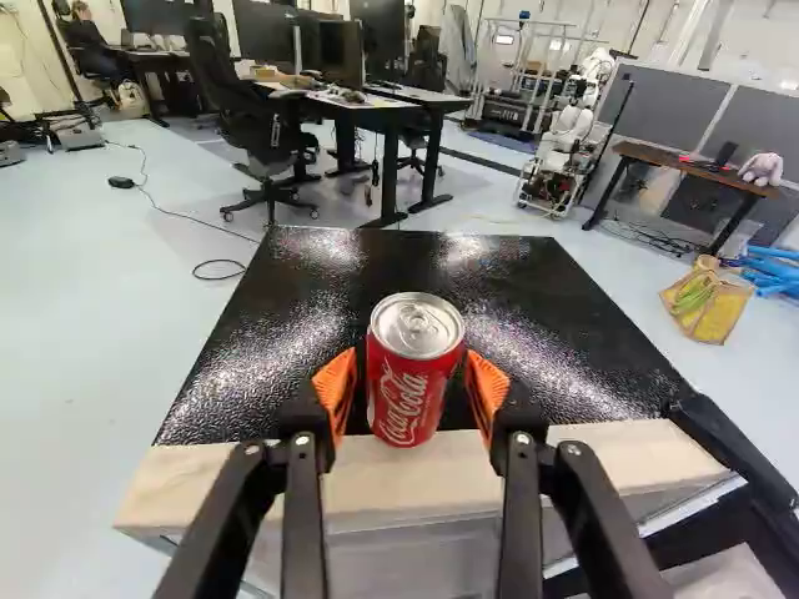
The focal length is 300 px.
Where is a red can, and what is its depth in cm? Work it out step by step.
Location: (415, 389)
Edge pixels: (366, 370), (455, 370)
Apparent size = 455 - 366 = 89 px
Real size ~ 5.2 cm
Distance = focal length * real size / apparent size = 300 * 5.2 / 89 = 17.5 cm
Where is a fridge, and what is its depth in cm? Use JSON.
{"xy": [537, 357], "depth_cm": 30.2}
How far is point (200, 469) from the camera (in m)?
0.194
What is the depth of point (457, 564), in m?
0.754
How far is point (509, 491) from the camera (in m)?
0.103
